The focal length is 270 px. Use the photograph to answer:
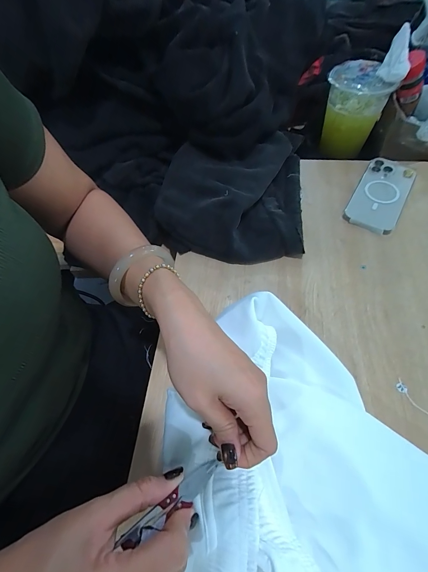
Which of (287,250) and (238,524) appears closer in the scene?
(238,524)

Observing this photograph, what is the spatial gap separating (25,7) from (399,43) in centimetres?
54.0

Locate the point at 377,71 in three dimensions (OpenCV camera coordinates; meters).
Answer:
(0.280, -0.367, 0.470)

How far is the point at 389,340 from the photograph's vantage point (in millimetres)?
349

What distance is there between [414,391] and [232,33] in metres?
0.54

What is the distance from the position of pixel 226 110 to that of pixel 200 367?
1.347ft

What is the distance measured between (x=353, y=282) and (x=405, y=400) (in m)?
0.16

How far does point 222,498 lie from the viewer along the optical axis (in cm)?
20.9

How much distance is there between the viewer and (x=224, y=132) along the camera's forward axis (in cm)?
44.5

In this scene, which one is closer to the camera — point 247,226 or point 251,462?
point 251,462

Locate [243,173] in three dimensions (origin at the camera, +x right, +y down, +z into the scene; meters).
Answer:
(0.048, -0.185, 0.451)

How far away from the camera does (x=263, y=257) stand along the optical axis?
1.366 ft

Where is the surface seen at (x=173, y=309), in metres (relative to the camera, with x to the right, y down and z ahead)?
(-0.031, 0.018, 0.212)

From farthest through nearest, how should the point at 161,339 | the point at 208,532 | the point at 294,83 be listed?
the point at 294,83
the point at 161,339
the point at 208,532

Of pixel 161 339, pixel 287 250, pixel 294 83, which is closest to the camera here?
pixel 161 339

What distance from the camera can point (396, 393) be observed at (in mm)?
320

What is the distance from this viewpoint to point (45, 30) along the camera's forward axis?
35.2 centimetres

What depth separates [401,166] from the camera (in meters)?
0.49

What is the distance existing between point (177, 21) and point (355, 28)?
0.48 m

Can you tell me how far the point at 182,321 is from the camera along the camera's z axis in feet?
0.69

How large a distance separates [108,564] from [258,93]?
1.840 feet

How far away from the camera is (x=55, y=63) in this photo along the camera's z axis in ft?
1.24

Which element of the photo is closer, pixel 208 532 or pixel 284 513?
pixel 208 532
